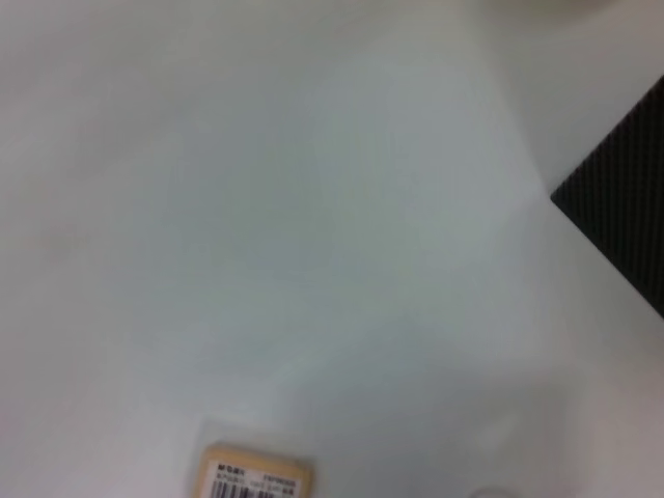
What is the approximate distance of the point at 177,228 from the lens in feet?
0.67

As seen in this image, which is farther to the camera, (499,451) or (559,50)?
(559,50)

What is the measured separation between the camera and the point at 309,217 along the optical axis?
0.21 meters

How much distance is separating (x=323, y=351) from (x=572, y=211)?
91mm

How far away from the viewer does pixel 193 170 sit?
0.21 m

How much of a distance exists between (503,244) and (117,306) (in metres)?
0.12

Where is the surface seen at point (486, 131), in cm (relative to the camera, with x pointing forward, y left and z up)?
(21.3, -5.0, 4.0)

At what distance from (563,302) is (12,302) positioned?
173 mm

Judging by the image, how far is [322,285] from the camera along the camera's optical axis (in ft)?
0.66

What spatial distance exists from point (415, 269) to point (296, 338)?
4.4cm

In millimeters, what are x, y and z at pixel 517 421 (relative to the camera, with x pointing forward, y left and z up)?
(190, -54, -52)

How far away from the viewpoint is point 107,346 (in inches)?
7.71

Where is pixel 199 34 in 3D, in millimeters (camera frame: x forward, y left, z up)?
(223, 49, 76)

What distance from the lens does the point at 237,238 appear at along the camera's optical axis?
0.20m

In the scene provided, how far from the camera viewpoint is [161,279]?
201 mm

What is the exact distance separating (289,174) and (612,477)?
0.14m

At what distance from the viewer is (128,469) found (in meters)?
0.19

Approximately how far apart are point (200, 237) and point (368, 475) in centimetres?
9.1

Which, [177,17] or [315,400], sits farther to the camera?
[177,17]

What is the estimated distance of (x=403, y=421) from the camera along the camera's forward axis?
0.19 metres
